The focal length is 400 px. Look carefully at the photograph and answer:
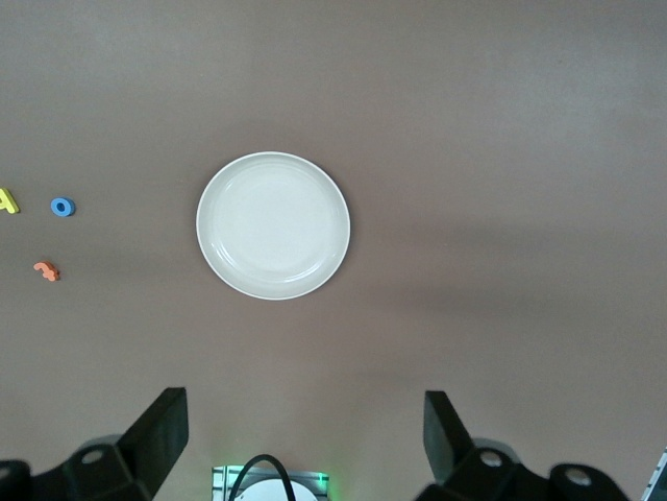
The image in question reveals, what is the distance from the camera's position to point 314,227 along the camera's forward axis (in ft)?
1.788

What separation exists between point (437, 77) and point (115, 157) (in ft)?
1.375

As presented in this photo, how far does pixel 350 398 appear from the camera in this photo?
0.639 meters

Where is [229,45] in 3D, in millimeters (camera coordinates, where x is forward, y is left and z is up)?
(477, 127, 246)

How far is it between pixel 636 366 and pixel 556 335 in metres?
0.153

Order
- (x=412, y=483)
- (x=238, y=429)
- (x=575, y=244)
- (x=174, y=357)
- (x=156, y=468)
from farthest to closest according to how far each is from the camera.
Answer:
(x=412, y=483) → (x=238, y=429) → (x=174, y=357) → (x=575, y=244) → (x=156, y=468)

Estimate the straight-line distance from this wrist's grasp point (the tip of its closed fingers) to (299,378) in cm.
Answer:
48.3

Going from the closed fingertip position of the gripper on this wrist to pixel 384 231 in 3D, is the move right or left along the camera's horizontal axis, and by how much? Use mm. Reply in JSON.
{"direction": "right", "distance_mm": 76}

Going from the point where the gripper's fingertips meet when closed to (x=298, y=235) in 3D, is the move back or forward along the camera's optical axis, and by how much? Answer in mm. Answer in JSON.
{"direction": "forward", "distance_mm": 385}

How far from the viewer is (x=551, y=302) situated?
596mm

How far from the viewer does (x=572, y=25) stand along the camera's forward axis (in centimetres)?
48.1

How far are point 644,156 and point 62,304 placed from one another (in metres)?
0.832

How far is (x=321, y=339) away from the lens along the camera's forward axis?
1.985 feet

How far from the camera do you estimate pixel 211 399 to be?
633 millimetres

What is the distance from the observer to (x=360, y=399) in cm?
64.0

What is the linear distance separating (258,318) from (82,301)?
0.253 metres

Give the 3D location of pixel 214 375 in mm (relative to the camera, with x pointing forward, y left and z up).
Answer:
(619, 188, -189)

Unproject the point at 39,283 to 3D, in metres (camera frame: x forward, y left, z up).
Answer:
(0.564, 0.420, -0.044)

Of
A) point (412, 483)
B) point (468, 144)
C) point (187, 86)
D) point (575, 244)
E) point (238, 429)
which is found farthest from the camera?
point (412, 483)

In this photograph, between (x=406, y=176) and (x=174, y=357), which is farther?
(x=174, y=357)

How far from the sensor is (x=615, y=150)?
1.736 feet

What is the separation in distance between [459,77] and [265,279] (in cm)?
36.3

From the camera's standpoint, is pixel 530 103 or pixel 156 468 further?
pixel 530 103

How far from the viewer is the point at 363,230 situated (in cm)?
55.3

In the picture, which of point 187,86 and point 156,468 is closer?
point 156,468

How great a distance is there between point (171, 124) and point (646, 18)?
59.2cm

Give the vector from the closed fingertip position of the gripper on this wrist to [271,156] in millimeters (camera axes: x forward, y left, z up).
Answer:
(338, 70, 179)
